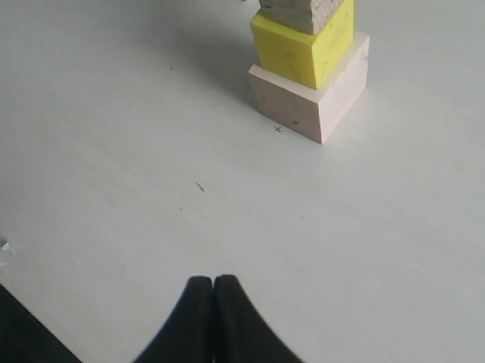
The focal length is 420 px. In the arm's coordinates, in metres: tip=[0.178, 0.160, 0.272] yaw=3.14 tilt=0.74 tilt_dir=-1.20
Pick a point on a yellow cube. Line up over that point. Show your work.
Yellow cube: pixel (304, 58)
Where the gripper would land: (304, 328)
Offset right in the image: about 0.021 m
Offset up in the image: about 0.211 m
Image right, in the arm's axes = (cos(yaw), sin(yaw)) = (cos(3.14), sin(3.14)) = (-1.000, 0.002)
Image up, in the arm's axes = (-sin(yaw), cos(yaw)) = (-0.002, -1.000)
Move = offset right * image right + offset up * image up = 0.021 * (-1.000, 0.002) + 0.211 * (-0.002, -1.000) = (-0.021, -0.211) m
Target = tip + move = (0.178, 0.160) + (-0.021, -0.211) = (0.157, -0.051) m
Length of the move = sqrt((-0.021)^2 + (-0.211)^2) = 0.212 m
Lined up to begin with (within 0.02 m)? 0.212 >= 0.02, so no
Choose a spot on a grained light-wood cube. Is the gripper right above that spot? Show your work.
Grained light-wood cube: pixel (311, 112)
Where the gripper would land: (304, 328)
Offset right in the image: about 0.022 m
Offset up in the image: about 0.194 m
Image right, in the arm's axes = (cos(yaw), sin(yaw)) = (cos(3.14), sin(3.14)) = (-1.000, 0.002)
Image up, in the arm's axes = (-sin(yaw), cos(yaw)) = (-0.002, -1.000)
Move = offset right * image right + offset up * image up = 0.022 * (-1.000, 0.002) + 0.194 * (-0.002, -1.000) = (-0.022, -0.194) m
Target = tip + move = (0.178, 0.160) + (-0.022, -0.194) = (0.156, -0.034) m
Length of the move = sqrt((-0.022)^2 + (-0.194)^2) = 0.195 m
Lined up (within 0.02 m)? 0.195 >= 0.02, so no
